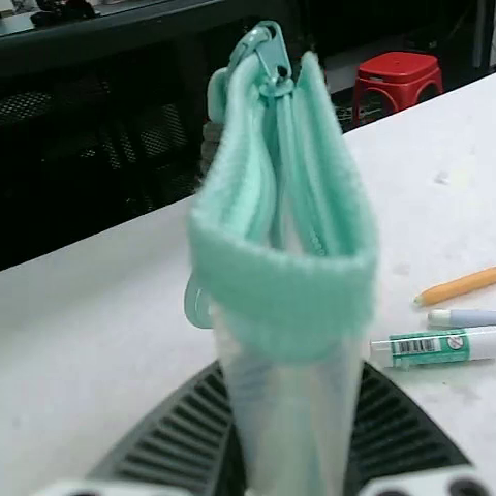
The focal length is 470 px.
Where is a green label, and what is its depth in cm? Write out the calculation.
Pixel: (435, 346)
Endpoints: (390, 350), (468, 344)
Span in the image = sqrt((468 - 390)**2 + (350 - 344)**2) = 78 px
Real span ~ 4.8 cm
Depth = focal length * real span / span in the image = 470 * 4.8 / 78 = 28.9 cm
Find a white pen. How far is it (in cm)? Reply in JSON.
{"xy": [437, 317], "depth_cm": 31.8}
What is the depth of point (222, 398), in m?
0.11
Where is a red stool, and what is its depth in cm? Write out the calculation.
Pixel: (398, 74)
Endpoints: (353, 93), (439, 68)
Span in the image = sqrt((439 - 353)**2 + (93 - 68)**2) = 90 px
Real span ~ 35.9 cm
Depth = focal length * real span / span in the image = 470 * 35.9 / 90 = 187.5 cm
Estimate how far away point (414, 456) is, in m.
0.09
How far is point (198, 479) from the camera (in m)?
0.09
